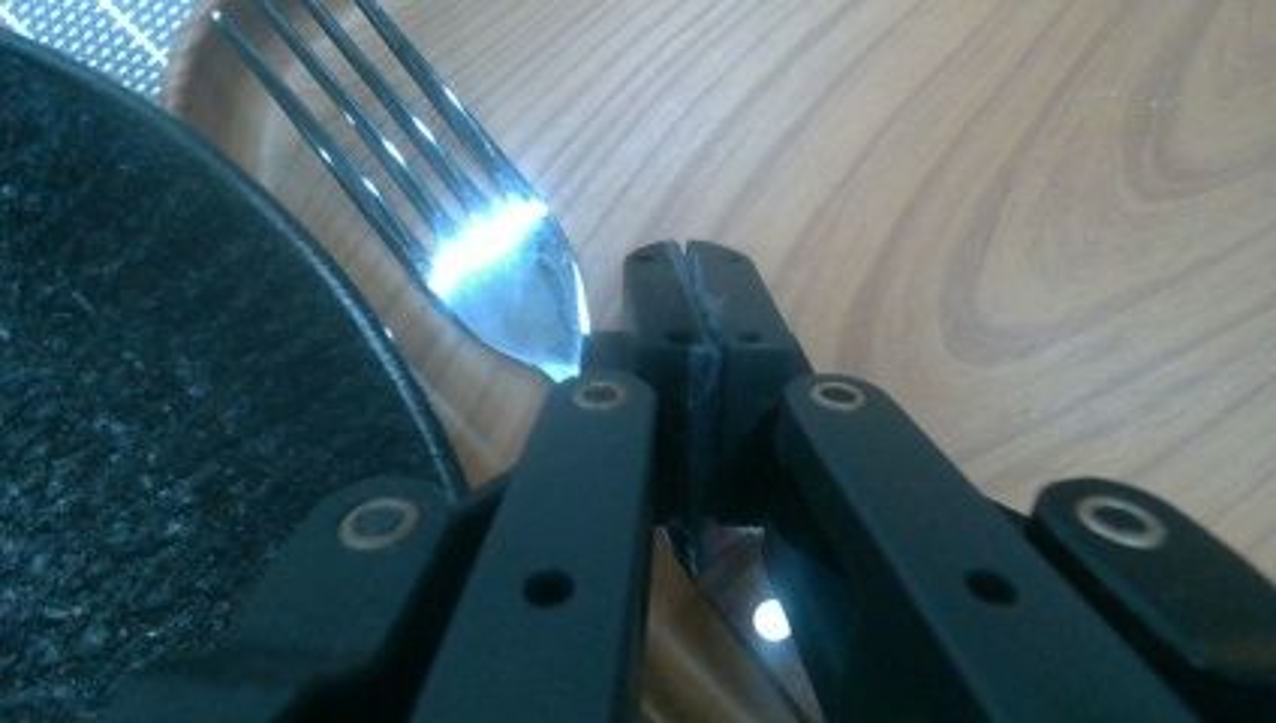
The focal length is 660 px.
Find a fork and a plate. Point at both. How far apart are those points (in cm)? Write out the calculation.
Fork: pixel (489, 263), depth ≈ 10.6 cm
Plate: pixel (209, 396), depth ≈ 9.2 cm
Gap in the image plane ≈ 4.2 cm
Depth gap = 10.6 − 9.2 = 1.4 cm
Distance = √(gap in the image plane² + depth gap²) = √(4.2² + 1.4²) = 4.4 cm
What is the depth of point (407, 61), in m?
0.11
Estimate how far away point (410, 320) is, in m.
0.11
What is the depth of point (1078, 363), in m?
0.11
